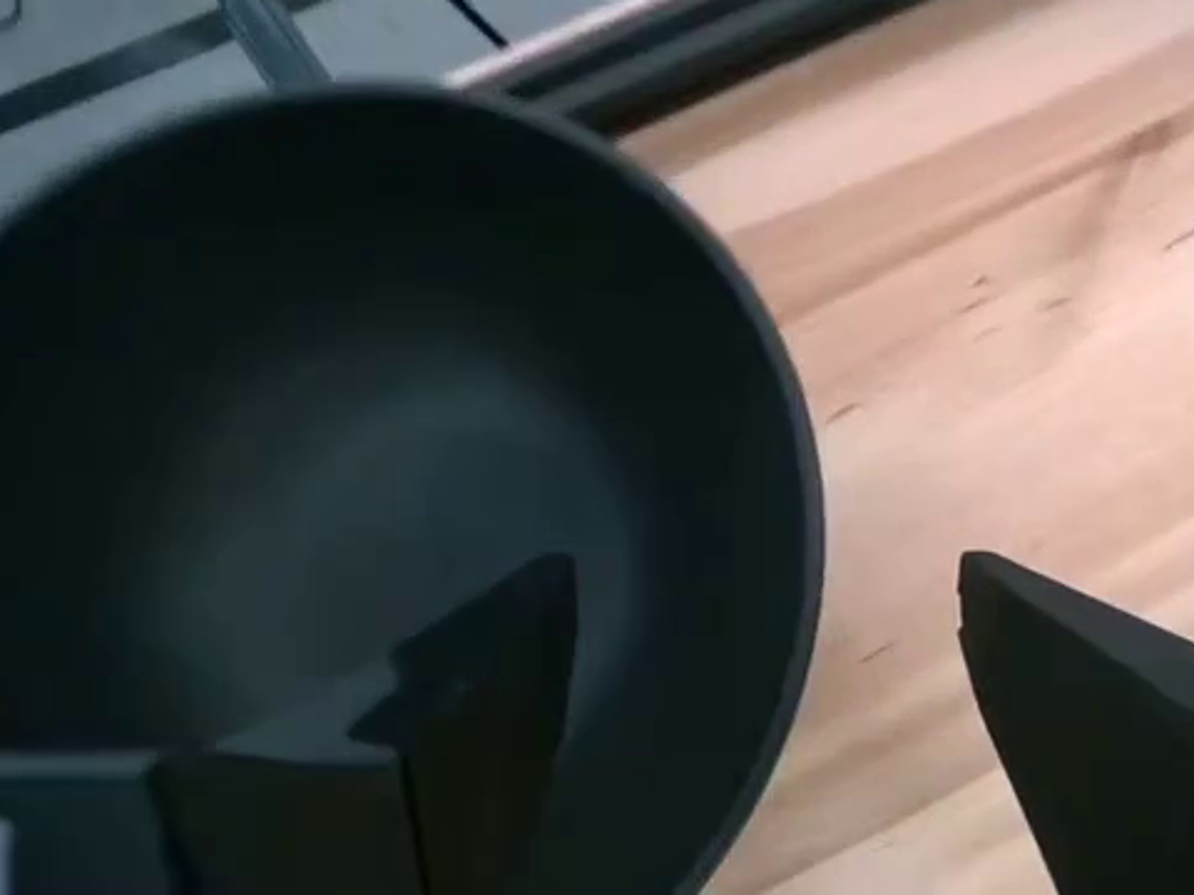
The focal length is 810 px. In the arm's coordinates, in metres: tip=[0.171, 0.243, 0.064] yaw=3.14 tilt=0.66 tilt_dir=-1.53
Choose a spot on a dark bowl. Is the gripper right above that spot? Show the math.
Dark bowl: at (274, 448)
Going straight down, the gripper lands at: (764, 623)
Error right in the image ~ -0.110 m
Error up in the image ~ 0.042 m
Image right, in the arm's axes = (cos(yaw), sin(yaw)) = (cos(3.14), sin(3.14)) = (-1.000, 0.002)
Image up, in the arm's axes = (-sin(yaw), cos(yaw)) = (-0.002, -1.000)
Move = error right * image right + error up * image up = -0.110 * (-1.000, 0.002) + 0.042 * (-0.002, -1.000) = (0.110, -0.042) m
Target = tip + move = (0.171, 0.243) + (0.110, -0.042) = (0.281, 0.201) m
Length of the move = sqrt(0.110**2 + (-0.042)**2) = 0.118 m
Lined up (within 0.02 m)? 0.118 >= 0.02, so no
